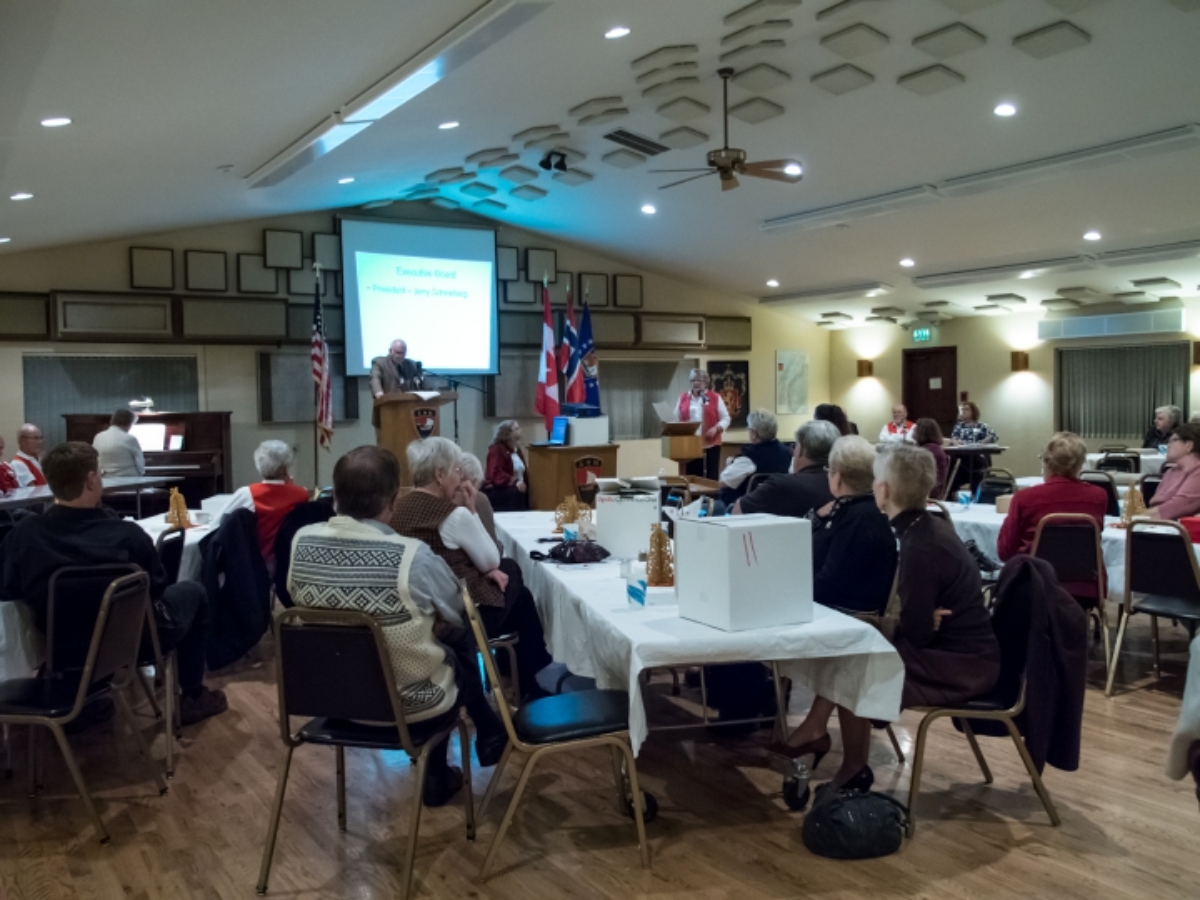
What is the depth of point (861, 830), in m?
3.01
